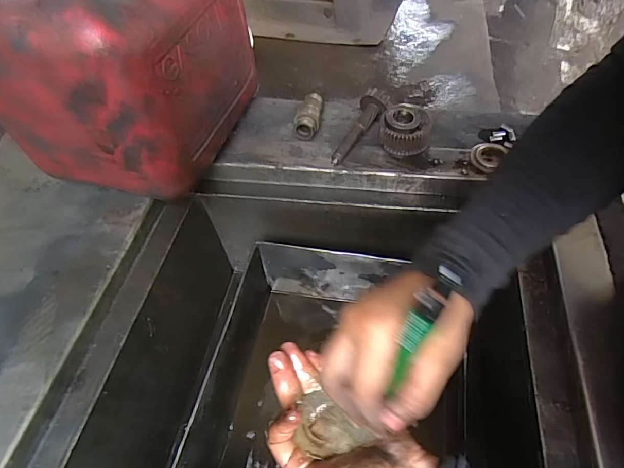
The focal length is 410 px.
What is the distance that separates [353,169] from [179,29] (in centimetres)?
22.2

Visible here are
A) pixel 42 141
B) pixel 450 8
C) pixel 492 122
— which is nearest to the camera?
pixel 42 141

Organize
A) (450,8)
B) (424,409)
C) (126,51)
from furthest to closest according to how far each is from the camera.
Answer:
(450,8) > (126,51) > (424,409)

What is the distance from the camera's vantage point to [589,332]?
1.072 ft

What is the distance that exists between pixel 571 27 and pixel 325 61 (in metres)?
0.81

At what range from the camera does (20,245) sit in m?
0.45

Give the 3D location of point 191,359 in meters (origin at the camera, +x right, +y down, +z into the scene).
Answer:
(-0.156, 0.166, 0.543)

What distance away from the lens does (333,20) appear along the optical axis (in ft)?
3.14

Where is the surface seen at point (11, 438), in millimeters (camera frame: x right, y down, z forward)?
(-235, 162, 331)

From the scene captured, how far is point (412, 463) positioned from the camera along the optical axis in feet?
0.82

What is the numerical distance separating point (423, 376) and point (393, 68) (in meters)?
0.76

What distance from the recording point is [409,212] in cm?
48.7

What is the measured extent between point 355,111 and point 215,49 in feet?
0.63

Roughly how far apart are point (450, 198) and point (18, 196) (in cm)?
50.1

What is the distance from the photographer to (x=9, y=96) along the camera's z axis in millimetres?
388

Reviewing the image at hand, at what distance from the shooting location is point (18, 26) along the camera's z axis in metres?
0.34

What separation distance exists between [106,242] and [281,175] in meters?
0.21

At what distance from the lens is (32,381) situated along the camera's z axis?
14.12 inches

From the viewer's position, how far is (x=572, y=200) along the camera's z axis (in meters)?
0.27

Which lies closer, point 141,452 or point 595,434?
point 595,434

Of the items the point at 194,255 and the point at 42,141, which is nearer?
the point at 42,141

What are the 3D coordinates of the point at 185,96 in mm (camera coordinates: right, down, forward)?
(-119, -130, 411)
